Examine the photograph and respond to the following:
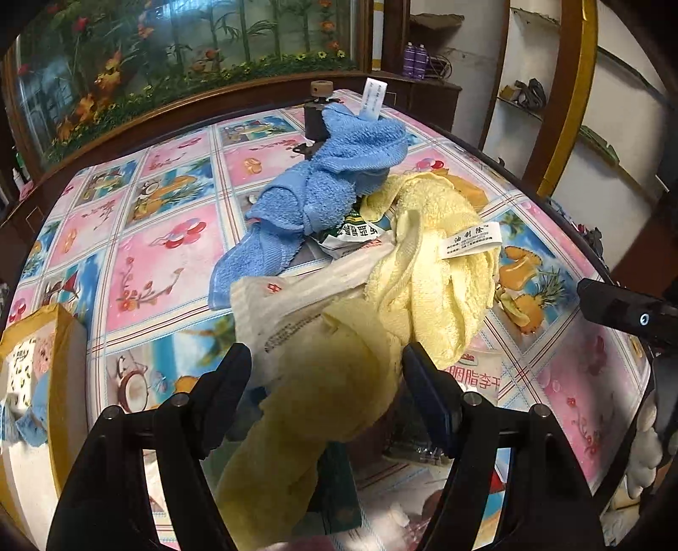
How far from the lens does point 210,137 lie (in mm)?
401

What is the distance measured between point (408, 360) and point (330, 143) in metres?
0.154

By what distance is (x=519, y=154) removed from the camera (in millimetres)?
958

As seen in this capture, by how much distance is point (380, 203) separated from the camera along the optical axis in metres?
0.229

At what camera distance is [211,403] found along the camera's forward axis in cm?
7.1

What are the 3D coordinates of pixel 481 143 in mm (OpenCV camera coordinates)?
(784, -681, 1019)

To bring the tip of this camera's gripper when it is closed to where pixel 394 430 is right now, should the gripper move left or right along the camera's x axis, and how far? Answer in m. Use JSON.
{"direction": "right", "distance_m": 0.037}

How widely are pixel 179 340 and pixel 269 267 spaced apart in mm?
86

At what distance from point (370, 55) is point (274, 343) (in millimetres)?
1510

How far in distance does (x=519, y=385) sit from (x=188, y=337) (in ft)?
0.783

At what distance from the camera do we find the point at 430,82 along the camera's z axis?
106.2 centimetres

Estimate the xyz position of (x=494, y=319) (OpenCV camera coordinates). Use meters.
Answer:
(0.131, 0.032, 0.171)

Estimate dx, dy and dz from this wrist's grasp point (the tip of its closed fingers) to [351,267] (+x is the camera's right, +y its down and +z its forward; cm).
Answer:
(1.4, -4.1, 1.2)

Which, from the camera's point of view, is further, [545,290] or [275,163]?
[275,163]

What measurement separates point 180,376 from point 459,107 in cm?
182.8

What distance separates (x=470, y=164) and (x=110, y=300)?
447 mm

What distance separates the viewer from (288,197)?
0.547 feet

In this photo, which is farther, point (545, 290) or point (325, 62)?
point (325, 62)

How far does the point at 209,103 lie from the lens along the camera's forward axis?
2.908 feet

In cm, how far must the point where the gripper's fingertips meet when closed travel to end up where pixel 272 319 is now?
3.0

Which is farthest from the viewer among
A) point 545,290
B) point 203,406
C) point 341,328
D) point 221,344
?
point 545,290

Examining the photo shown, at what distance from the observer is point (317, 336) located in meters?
0.110

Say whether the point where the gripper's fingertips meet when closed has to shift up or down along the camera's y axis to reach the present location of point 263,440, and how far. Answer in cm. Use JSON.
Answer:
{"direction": "down", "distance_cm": 3.0}

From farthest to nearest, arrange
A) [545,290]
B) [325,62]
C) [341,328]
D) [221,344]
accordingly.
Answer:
[325,62] > [545,290] > [221,344] > [341,328]

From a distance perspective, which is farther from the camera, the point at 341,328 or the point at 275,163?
the point at 275,163

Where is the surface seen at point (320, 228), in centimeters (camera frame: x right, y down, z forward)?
(-0.4, -3.6, 18.5)

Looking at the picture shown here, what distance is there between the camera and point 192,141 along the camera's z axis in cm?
40.2
